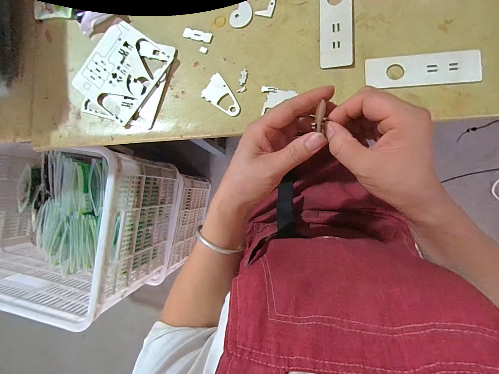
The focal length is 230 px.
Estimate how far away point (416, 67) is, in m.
0.32
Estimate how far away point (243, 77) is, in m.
0.36
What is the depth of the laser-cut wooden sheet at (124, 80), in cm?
39.4
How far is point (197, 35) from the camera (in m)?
0.38
